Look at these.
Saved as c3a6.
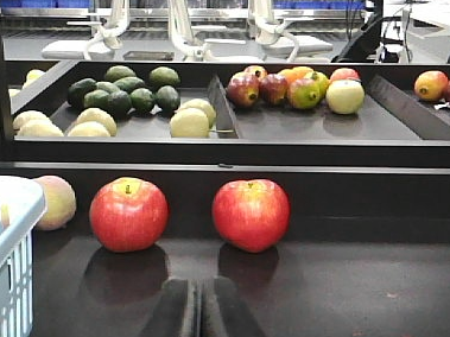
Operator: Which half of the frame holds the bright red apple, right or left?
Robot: Left
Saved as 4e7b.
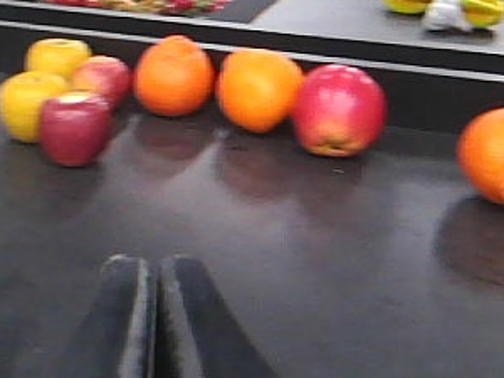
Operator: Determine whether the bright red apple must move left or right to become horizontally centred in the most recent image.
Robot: Left
